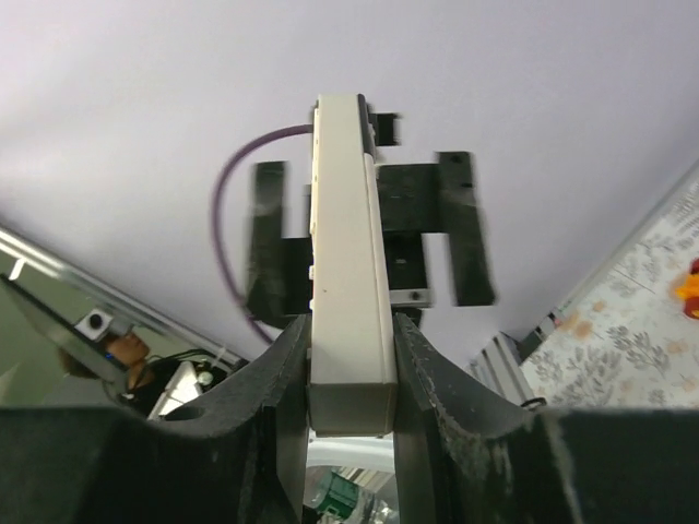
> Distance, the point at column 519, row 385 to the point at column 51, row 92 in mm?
~790 millimetres
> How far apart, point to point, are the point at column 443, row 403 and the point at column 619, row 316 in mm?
~591 millimetres
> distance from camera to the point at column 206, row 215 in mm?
~737 millimetres
